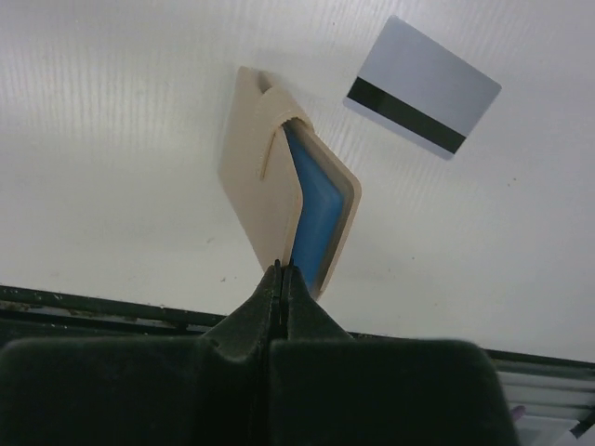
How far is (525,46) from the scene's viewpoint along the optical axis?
211mm

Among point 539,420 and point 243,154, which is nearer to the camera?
point 243,154

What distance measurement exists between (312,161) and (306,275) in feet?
0.152

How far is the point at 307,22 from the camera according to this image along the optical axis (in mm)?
192

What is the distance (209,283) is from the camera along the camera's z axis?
274mm

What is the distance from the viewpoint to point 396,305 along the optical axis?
30.9 cm

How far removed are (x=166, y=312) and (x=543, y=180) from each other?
11.76 inches

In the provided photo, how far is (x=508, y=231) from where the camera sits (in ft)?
0.922

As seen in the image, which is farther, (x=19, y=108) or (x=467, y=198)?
(x=467, y=198)

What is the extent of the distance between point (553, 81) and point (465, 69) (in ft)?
0.198

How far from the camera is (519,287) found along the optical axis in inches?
12.40

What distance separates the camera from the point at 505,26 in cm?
20.4

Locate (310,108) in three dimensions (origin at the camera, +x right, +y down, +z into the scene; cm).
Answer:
(0.6, -6.9, 21.5)

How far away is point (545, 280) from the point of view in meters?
0.314

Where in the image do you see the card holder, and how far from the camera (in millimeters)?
[265, 177], 152 millimeters

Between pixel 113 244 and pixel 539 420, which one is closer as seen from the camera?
pixel 113 244

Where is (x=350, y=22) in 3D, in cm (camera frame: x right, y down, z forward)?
(2.7, -10.8, 19.4)

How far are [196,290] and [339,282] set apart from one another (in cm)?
11.0

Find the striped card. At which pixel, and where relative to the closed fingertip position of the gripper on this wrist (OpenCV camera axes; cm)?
(423, 85), offset (7.9, -10.2, 6.7)
